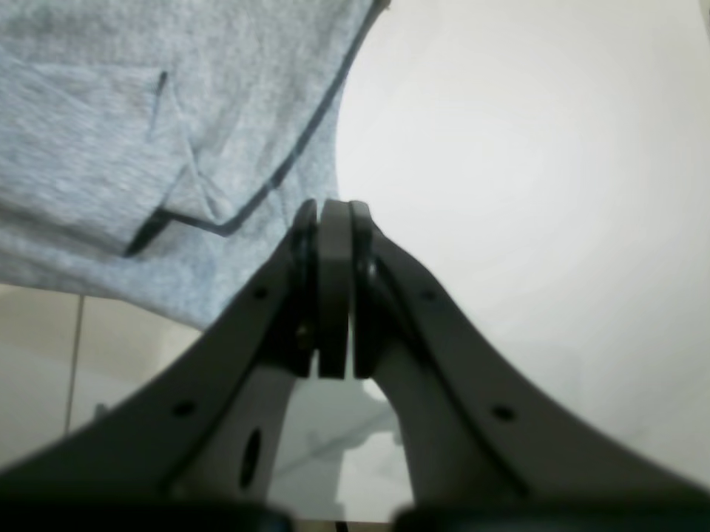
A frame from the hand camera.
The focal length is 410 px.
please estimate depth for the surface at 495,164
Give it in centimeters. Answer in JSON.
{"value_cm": 21.8}
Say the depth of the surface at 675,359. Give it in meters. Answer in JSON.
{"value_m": 0.265}
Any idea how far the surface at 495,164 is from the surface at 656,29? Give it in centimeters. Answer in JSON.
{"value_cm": 11.6}
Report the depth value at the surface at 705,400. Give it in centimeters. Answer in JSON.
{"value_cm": 27.7}
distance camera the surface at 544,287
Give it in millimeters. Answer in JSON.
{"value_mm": 236}
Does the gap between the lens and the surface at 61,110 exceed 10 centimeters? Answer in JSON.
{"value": true}
